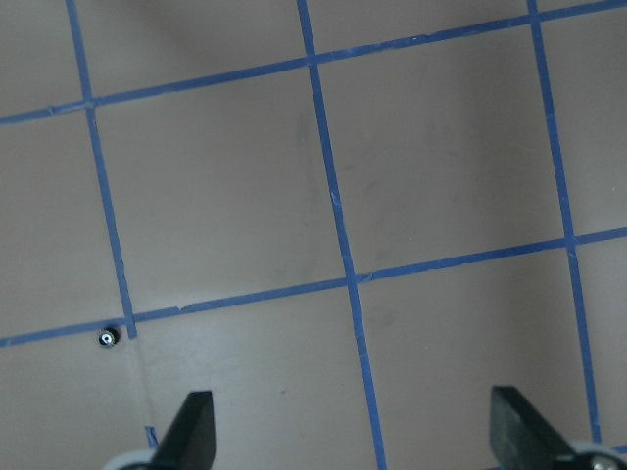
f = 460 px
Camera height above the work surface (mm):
487
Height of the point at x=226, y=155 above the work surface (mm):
0
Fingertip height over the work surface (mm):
330
